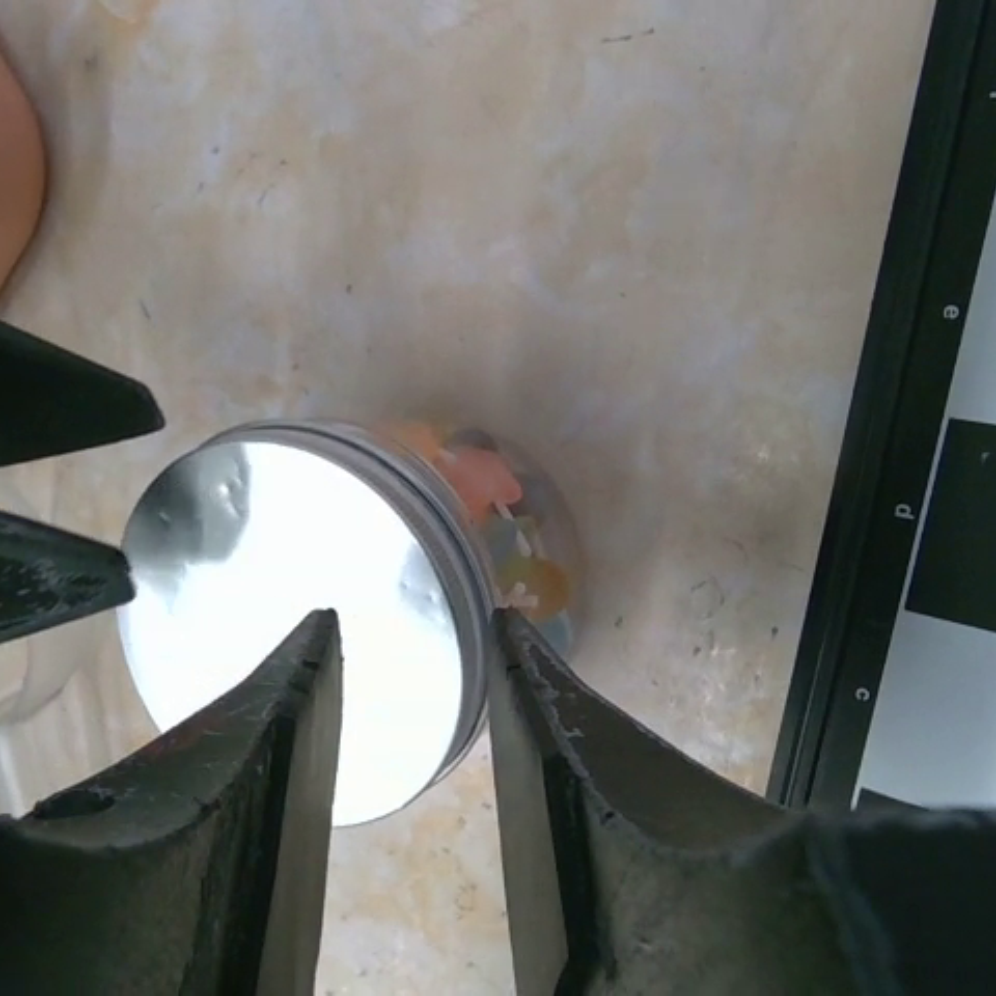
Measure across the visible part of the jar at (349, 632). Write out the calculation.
Actual size ≈ 7.9 cm
Edges: (345, 825), (354, 426)
Apparent size = √((354 - 345)² + (825 - 426)²) = 399 px
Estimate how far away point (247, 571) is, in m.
0.18
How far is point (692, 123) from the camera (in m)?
0.20
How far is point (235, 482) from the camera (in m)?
0.17
